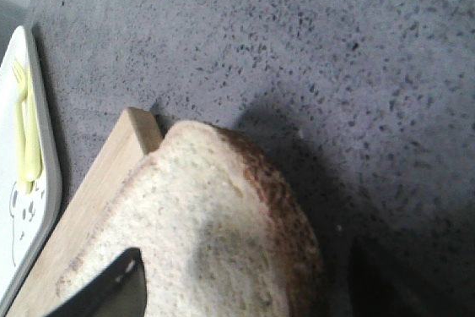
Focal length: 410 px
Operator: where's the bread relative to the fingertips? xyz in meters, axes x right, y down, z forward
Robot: [-0.011, -0.011, 0.016]
